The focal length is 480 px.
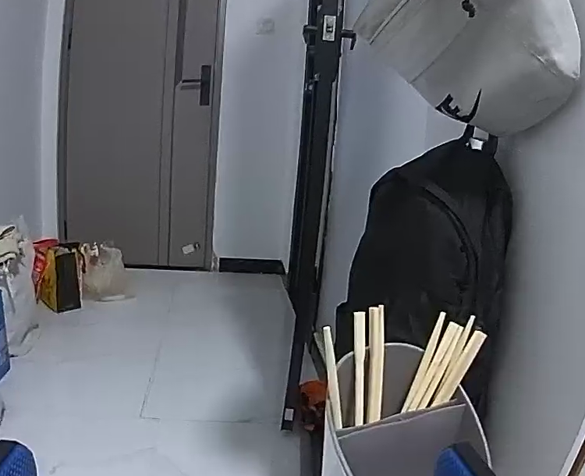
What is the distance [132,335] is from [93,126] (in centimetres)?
124.6

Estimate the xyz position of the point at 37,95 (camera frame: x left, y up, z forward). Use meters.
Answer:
(1.247, 0.770, 2.115)

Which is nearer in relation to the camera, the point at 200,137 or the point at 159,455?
the point at 159,455

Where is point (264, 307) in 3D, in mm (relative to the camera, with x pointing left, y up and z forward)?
(119, -302, 2064)

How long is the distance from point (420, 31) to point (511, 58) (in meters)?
0.091

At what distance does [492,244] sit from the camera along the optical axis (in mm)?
494

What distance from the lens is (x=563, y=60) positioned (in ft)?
1.273

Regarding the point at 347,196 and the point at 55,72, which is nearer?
the point at 347,196

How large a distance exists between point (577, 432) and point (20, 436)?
3.779 ft

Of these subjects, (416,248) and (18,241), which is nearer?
(416,248)

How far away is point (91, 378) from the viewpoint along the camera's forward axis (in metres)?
1.297

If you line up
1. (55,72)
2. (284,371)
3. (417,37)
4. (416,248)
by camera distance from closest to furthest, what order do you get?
(417,37)
(416,248)
(284,371)
(55,72)

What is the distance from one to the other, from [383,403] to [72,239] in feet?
8.060

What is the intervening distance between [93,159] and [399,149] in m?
1.882

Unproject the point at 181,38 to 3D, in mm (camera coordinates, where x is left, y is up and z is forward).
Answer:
(537, 1049, 2293)

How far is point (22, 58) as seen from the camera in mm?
1866

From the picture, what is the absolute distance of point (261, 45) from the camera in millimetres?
2346

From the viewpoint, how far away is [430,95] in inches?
18.68

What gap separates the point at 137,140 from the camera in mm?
2371

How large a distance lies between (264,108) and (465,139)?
193.3 cm

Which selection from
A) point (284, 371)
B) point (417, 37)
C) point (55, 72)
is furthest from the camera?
point (55, 72)

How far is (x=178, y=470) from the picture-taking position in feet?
3.164

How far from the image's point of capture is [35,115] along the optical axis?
2.108 metres
